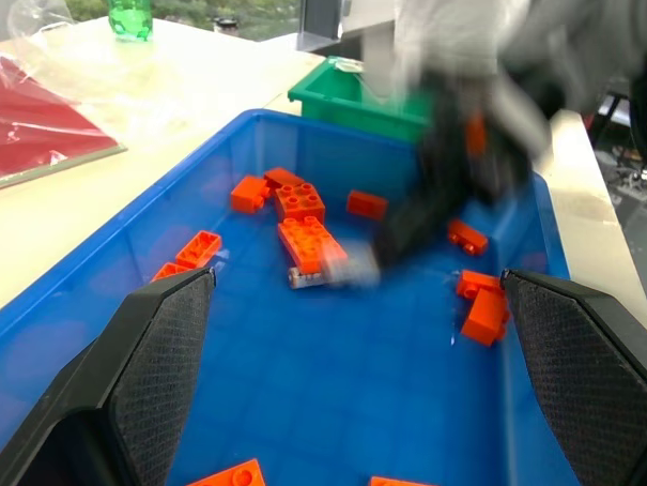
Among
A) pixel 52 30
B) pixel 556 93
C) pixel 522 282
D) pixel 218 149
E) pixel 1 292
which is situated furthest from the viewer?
pixel 52 30

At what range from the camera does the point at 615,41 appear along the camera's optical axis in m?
0.202

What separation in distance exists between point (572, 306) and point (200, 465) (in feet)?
0.545

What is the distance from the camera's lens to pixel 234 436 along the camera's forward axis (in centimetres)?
19.0

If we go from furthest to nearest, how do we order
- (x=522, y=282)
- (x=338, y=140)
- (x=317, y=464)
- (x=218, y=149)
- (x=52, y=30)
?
(x=52, y=30)
(x=338, y=140)
(x=218, y=149)
(x=317, y=464)
(x=522, y=282)

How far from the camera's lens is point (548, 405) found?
0.082 m

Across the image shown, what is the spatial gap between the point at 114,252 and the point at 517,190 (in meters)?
0.212

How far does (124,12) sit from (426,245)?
1.974ft

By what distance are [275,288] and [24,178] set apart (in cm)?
24.5

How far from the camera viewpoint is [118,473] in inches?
2.34

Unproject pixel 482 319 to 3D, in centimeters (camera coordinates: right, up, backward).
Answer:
(9.2, -4.5, -24.4)

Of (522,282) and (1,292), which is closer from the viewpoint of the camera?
(522,282)

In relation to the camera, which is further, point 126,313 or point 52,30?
point 52,30

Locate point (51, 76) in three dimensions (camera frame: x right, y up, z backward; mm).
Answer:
(-303, 186, -465)

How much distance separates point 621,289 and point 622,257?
0.056 m

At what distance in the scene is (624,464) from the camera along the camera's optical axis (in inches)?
2.42

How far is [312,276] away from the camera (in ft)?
0.857

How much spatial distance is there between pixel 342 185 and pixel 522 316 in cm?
27.0

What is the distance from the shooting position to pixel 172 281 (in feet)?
0.280

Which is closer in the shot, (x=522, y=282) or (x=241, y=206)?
(x=522, y=282)

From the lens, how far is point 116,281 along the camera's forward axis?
21.2 centimetres

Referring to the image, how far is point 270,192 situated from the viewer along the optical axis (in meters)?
0.343

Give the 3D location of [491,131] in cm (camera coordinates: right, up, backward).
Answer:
(8.3, 5.5, -20.9)
